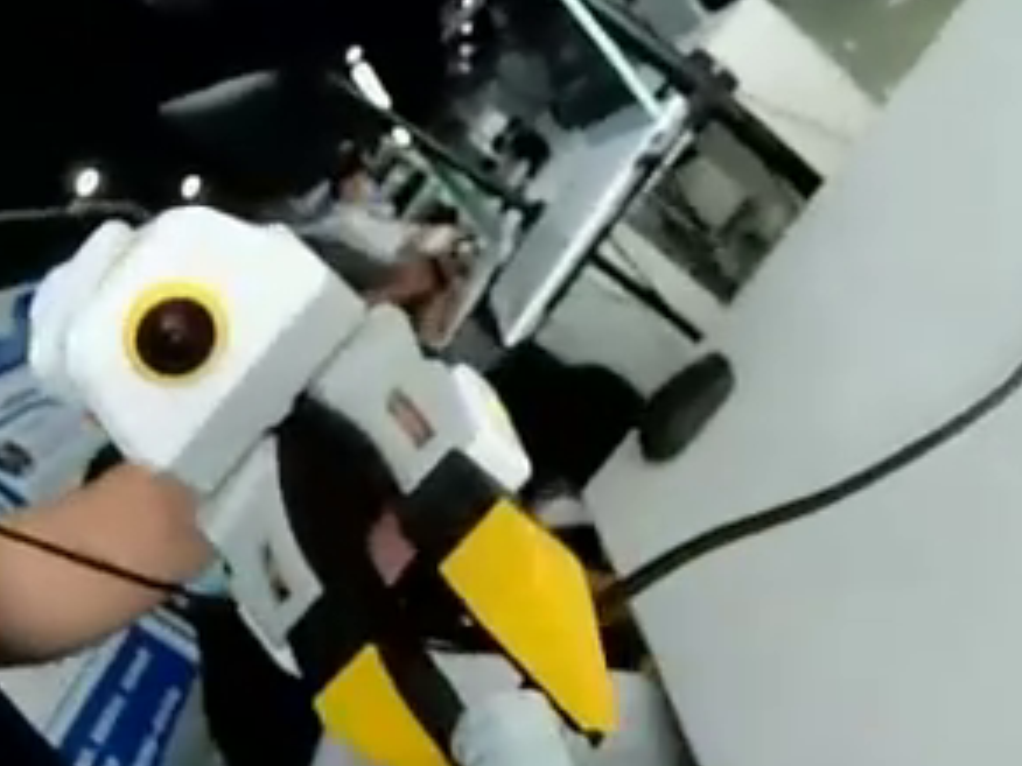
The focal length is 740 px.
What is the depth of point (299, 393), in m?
0.190
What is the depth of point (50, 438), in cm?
205.5
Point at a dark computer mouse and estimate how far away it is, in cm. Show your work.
Pixel: (684, 403)
Endpoints: (640, 451), (727, 364)
Apparent span = √((727 - 640)² + (451 - 364)²) = 123 px
Actual span ≈ 9.4 cm
Depth = focal length · actual span / apparent span = 740 · 9.4 / 123 = 56.6 cm
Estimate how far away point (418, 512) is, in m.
0.168
